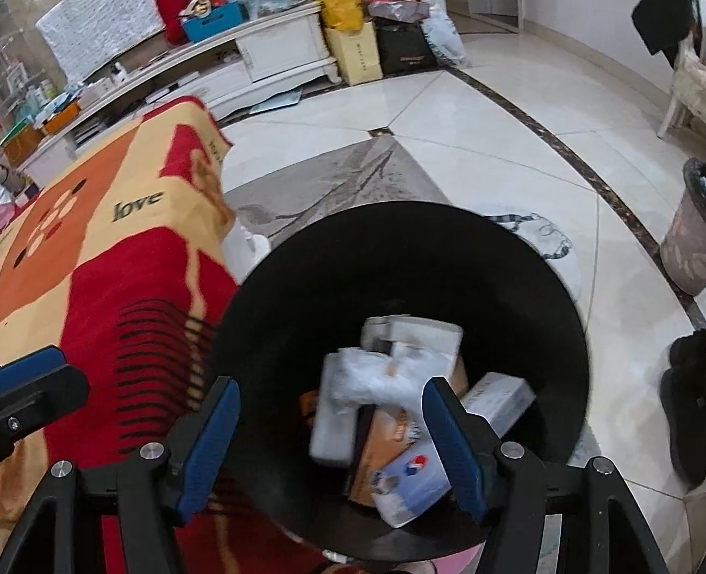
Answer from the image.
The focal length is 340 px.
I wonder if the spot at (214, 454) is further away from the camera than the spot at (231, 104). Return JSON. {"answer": false}
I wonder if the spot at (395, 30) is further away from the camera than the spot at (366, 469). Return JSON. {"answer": true}
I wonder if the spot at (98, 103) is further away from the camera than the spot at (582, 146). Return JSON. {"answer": true}
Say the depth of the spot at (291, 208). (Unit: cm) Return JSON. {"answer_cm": 98.6}
